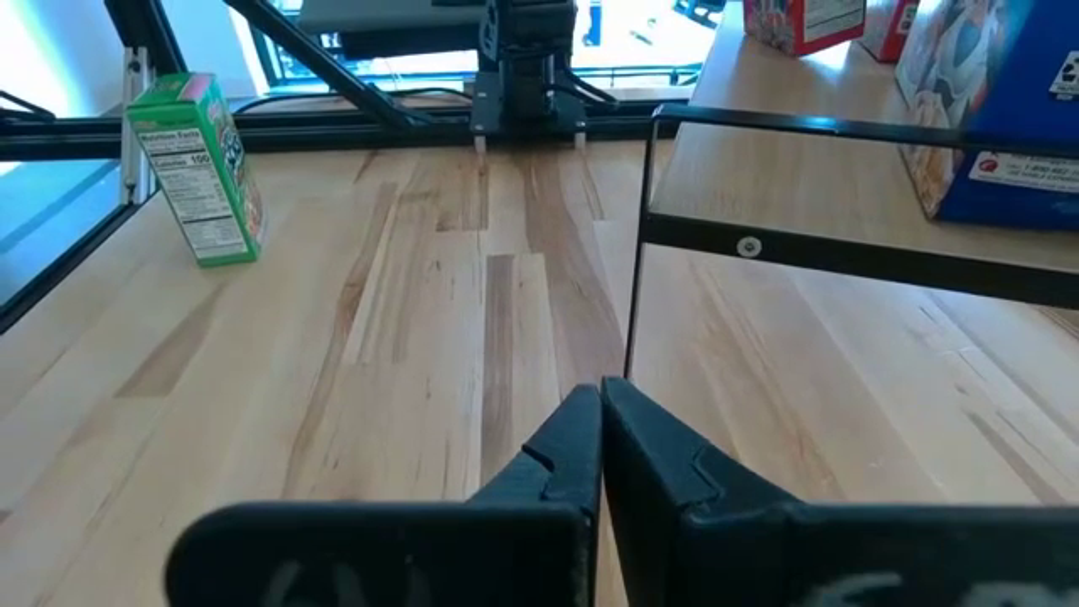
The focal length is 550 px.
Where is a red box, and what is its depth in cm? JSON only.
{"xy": [799, 26], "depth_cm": 32.8}
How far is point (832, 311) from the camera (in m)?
0.371
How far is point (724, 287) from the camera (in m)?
0.392
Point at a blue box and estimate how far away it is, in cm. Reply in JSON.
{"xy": [987, 68], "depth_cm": 15.4}
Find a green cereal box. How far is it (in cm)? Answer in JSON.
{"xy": [177, 115], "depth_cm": 34.8}
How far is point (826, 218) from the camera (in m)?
0.177
